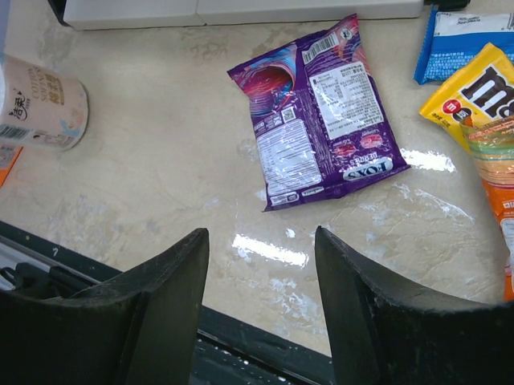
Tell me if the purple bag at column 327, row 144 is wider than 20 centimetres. No.
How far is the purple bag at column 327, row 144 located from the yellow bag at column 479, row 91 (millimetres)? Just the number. 122
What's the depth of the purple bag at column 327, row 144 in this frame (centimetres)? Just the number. 28.6
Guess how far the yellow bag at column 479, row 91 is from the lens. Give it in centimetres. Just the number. 24.0
